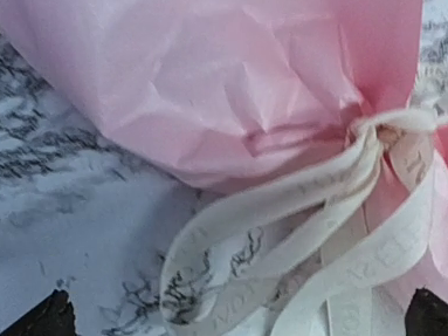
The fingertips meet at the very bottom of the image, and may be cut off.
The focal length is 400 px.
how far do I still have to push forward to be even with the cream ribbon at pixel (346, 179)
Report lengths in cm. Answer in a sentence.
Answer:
In the pointing direction, the distance still to close between the jaws and the cream ribbon at pixel (346, 179) is 7.4cm.
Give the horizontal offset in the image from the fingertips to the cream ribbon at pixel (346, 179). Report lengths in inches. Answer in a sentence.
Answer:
In the left-right direction, the cream ribbon at pixel (346, 179) is displaced from the claw by 1.8in right.
